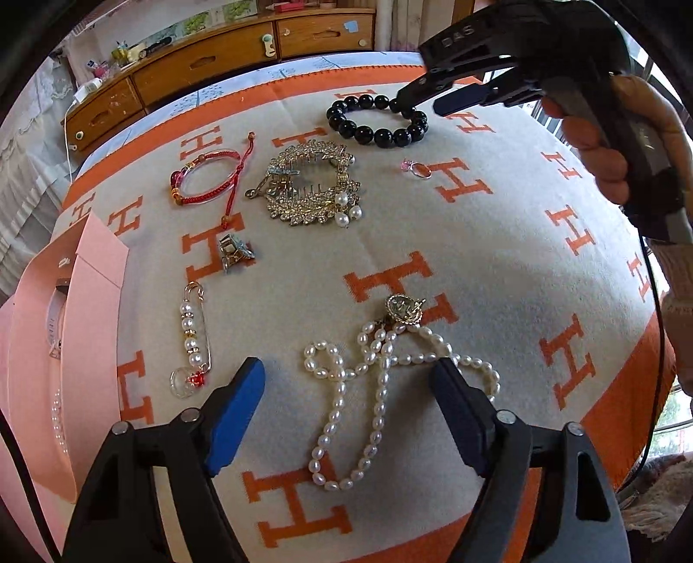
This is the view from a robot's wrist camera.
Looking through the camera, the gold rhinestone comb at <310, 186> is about one hundred sixty-seven millimetres away.
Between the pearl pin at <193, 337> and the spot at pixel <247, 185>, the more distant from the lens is the spot at pixel <247, 185>.
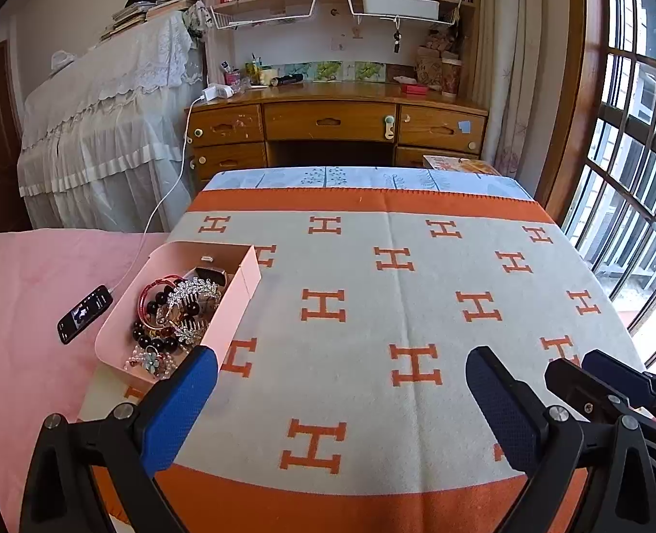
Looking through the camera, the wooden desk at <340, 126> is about nine hundred ninety-three millimetres away.
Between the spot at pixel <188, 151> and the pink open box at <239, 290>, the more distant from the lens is the spot at pixel <188, 151>.
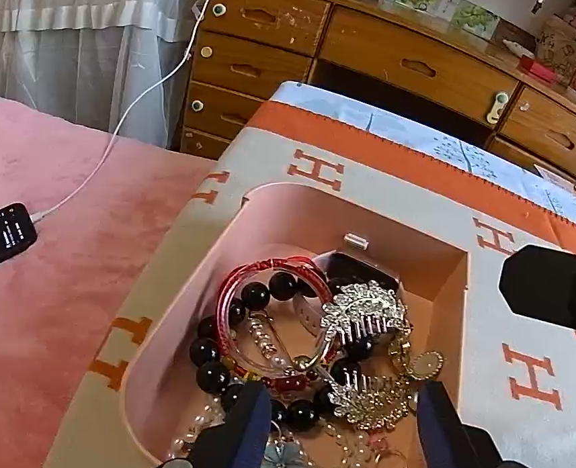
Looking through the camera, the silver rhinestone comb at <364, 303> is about one hundred ninety-four millimetres away.
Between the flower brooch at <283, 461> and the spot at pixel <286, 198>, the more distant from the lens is the spot at pixel <286, 198>.
